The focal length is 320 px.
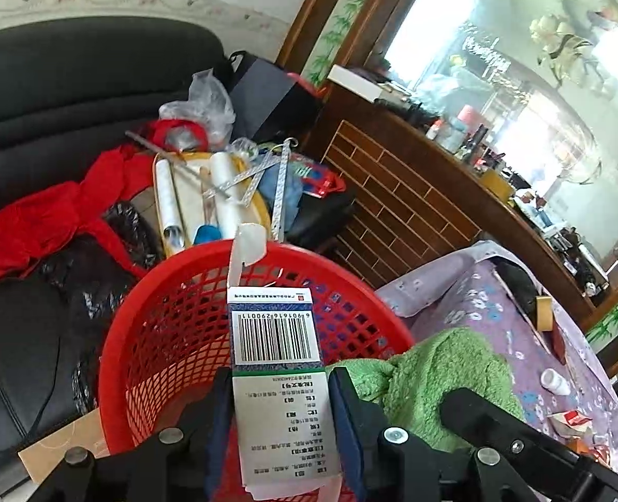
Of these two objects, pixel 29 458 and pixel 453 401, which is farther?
pixel 29 458

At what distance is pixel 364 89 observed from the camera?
36.19 inches

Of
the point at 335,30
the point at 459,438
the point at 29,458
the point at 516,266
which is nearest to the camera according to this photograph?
the point at 459,438

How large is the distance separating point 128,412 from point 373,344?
179 mm

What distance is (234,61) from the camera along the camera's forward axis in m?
0.958

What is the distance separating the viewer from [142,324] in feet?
0.458

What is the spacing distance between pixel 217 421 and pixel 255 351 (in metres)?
0.030

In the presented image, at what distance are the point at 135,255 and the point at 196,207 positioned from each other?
17.2 cm

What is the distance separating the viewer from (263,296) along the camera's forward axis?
11.8cm

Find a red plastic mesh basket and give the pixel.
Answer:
(155, 334)

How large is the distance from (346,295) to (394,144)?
85.3 cm

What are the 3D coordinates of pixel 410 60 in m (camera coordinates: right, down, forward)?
(0.403, -0.745, 1.025)

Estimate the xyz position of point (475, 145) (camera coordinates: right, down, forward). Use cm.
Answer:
(55.6, -36.7, 91.9)

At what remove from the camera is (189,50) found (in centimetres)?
79.9

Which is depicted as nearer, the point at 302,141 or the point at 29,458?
the point at 29,458

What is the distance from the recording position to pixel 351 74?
37.03 inches

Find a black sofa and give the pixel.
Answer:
(20, 106)

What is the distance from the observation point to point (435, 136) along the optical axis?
2.985ft

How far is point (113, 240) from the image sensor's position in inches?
22.21
